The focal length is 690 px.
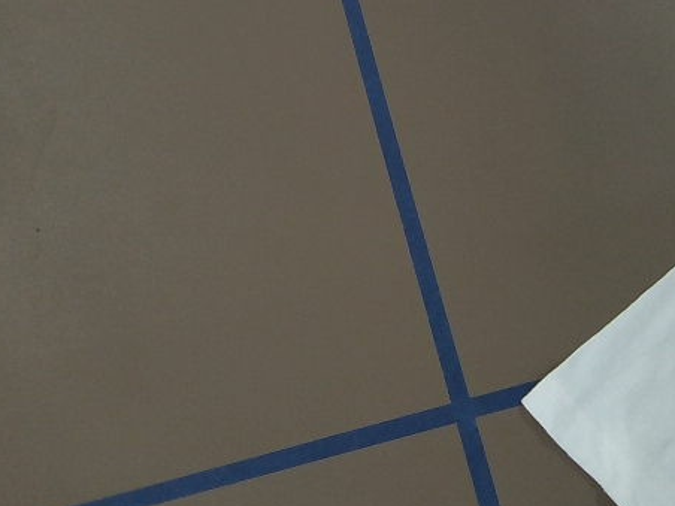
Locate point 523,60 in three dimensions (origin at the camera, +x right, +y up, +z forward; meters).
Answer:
(0.106, 0.110, 0.387)

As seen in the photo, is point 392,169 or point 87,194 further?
point 87,194

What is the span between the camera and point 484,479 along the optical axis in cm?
34.6

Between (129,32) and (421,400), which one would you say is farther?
(129,32)

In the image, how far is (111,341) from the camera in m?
0.39

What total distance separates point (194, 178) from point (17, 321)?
0.413ft

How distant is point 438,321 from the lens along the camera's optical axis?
0.36m

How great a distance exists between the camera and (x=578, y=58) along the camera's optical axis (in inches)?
15.02

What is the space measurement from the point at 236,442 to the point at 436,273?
0.448 feet

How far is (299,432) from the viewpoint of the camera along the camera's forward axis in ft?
1.20

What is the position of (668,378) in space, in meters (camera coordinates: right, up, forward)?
(0.166, -0.063, 0.339)

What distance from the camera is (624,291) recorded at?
1.155ft

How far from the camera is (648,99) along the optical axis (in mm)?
370

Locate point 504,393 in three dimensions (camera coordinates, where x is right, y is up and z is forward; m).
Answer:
(0.085, -0.072, 0.352)

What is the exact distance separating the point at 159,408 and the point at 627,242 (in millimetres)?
263

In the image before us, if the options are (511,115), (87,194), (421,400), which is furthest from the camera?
(87,194)

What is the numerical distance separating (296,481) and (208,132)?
0.658 feet

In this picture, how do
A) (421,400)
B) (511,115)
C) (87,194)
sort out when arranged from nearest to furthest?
(421,400)
(511,115)
(87,194)

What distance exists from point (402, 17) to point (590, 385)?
0.23 meters

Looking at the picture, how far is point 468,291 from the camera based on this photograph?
0.37 m

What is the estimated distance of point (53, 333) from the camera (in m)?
0.40

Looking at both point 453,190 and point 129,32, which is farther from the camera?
point 129,32

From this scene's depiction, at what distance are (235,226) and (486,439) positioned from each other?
17.7 centimetres
